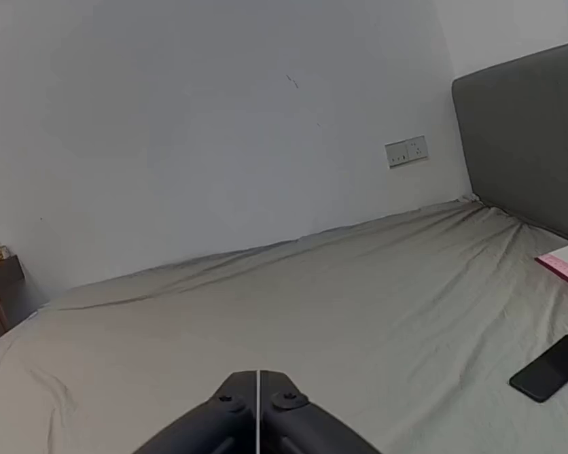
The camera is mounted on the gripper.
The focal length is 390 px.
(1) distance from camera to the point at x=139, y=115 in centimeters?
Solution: 155
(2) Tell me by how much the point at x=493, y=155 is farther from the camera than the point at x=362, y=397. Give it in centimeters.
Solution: 62
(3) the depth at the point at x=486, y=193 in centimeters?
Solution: 138
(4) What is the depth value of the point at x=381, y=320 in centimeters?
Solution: 83
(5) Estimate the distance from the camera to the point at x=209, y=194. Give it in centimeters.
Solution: 162
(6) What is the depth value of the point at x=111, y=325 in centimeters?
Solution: 116
